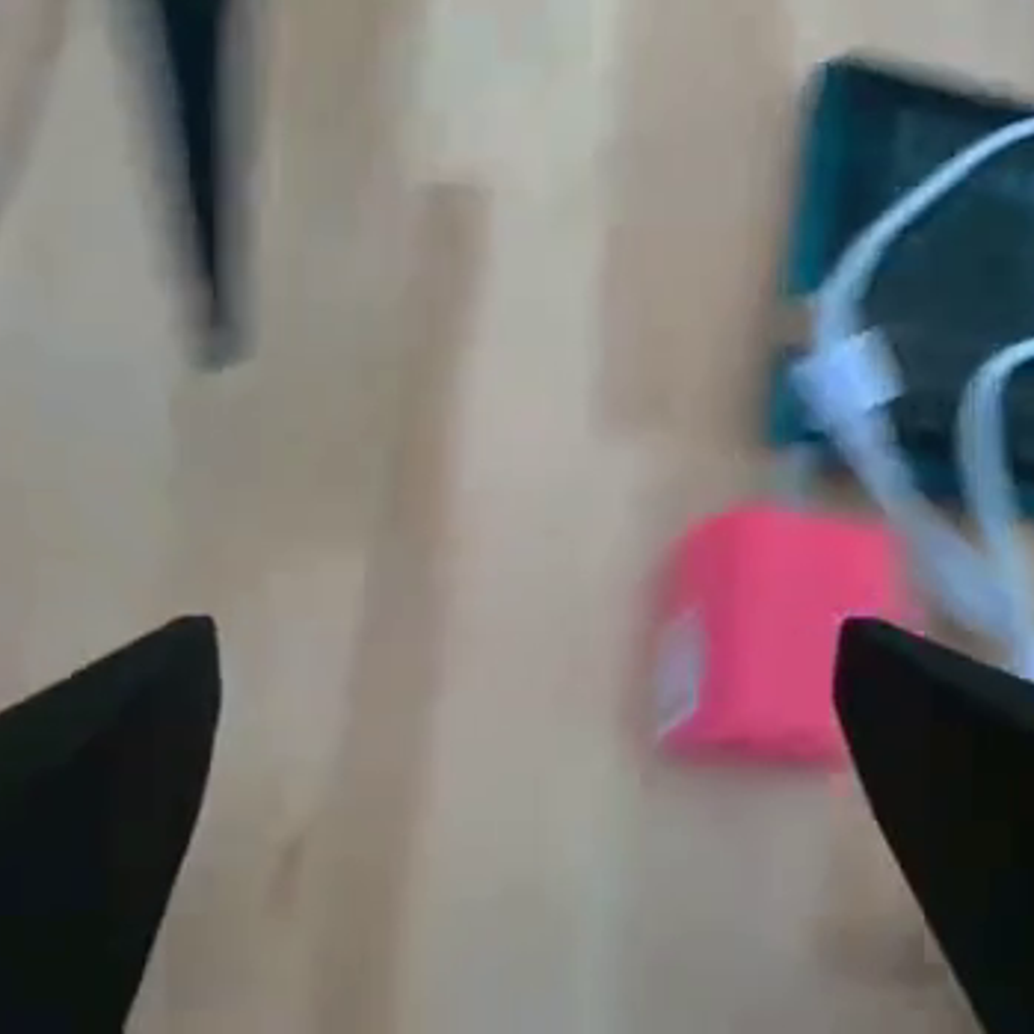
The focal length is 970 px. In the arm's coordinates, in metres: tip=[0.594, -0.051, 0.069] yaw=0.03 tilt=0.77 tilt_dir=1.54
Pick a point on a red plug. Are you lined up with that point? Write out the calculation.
Red plug: at (762, 635)
Going straight down, the gripper lands at: (481, 755)
Error right in the picture: about 0.044 m
Error up in the picture: about 0.016 m
Picture right, in the arm's axes = (cos(yaw), sin(yaw)) = (cos(0.03), sin(0.03)) = (1.000, 0.030)
Picture up, in the arm's axes = (-sin(yaw), cos(yaw)) = (-0.030, 1.000)
Move = error right * picture right + error up * picture up = 0.044 * (1.000, 0.030) + 0.016 * (-0.030, 1.000) = (0.044, 0.017) m
New position = tip + move = (0.594, -0.051) + (0.044, 0.017) = (0.638, -0.034) m
Length of the move = sqrt(0.044^2 + 0.017^2) = 0.047 m
Lined up (within 0.02 m)? 0.047 >= 0.02, so no
